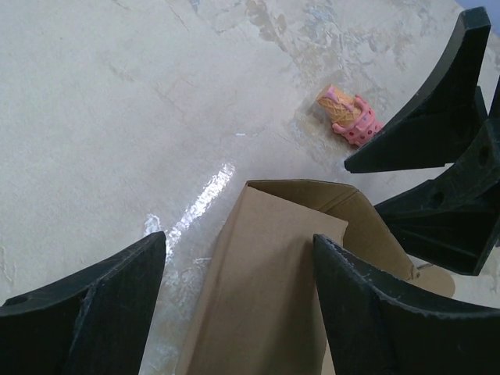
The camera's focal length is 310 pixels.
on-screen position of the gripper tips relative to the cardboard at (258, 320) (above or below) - Above
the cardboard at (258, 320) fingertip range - 4 cm
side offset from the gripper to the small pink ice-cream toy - Right by 10 cm
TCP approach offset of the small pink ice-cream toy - 16 cm
